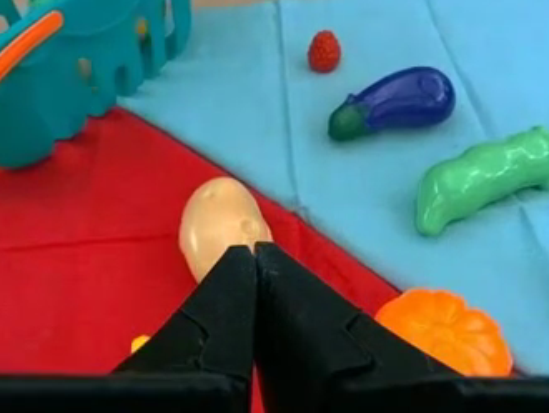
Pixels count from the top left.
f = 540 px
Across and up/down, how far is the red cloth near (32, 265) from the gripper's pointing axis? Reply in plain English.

To line the gripper up with the red cloth near (32, 265) in its own frame, it should move 10.1cm left and 8.5cm down.

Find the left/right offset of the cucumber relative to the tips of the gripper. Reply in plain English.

The sideways correction needed to align the end effector with the cucumber is 13.0cm right.

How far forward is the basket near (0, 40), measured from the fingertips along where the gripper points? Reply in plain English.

Along the gripper's pointing direction, the basket lies ahead of the fingertips by 17.5cm.

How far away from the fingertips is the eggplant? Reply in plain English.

The gap between the jaw tips and the eggplant is about 22.9cm.

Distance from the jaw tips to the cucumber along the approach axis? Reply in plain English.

Projected onto the approach axis, the distance from the fingertips to the cucumber comes to 14.7cm.

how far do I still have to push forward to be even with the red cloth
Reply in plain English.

Ignoring sideways offset, the red cloth is ahead of the fingertips along the gripper's axis by 15.5cm.

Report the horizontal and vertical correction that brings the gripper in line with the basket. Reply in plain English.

Depth aside, aligning with the basket needs a move of 11.0cm left and 2.9cm up.

